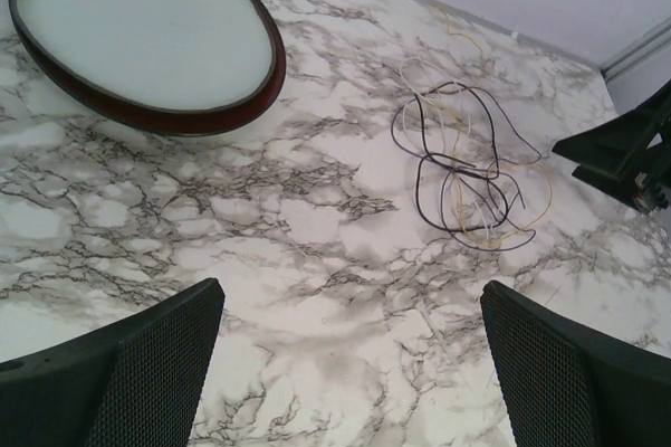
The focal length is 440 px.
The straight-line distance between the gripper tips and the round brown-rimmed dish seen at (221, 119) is 25cm.
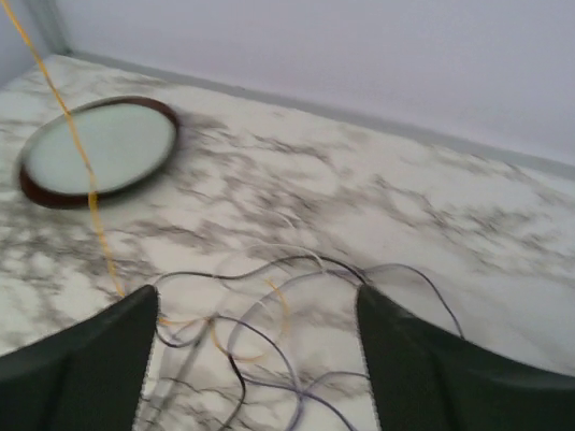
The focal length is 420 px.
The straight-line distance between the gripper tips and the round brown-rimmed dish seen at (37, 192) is 41cm.
